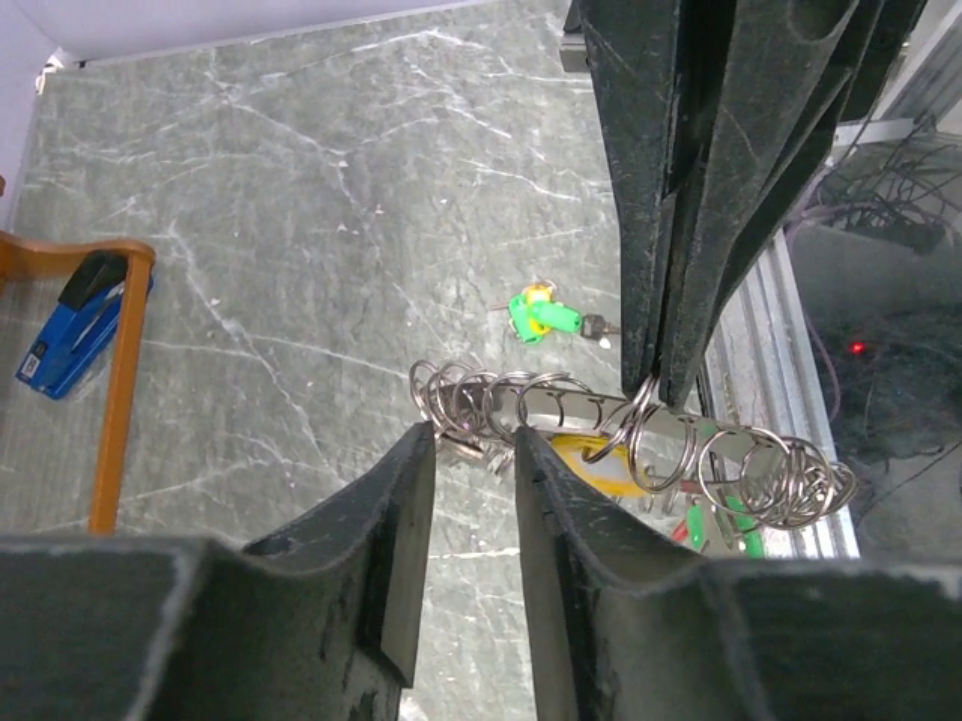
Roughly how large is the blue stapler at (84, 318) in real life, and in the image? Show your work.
True size ≈ 14.8 cm
Opposite edges: (41, 392), (120, 258)
Apparent size = sqrt((120 - 41)^2 + (392 - 258)^2) = 156 px
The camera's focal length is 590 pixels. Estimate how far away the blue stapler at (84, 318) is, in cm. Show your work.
Distance = focal length * true size / apparent size = 590 * 14.8 / 156 = 56.0 cm
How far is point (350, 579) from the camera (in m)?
0.07
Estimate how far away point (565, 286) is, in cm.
54.8
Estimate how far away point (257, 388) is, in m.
0.56
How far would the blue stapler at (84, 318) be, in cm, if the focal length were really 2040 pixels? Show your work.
Distance = focal length * true size / apparent size = 2040 * 14.8 / 156 = 193.5 cm
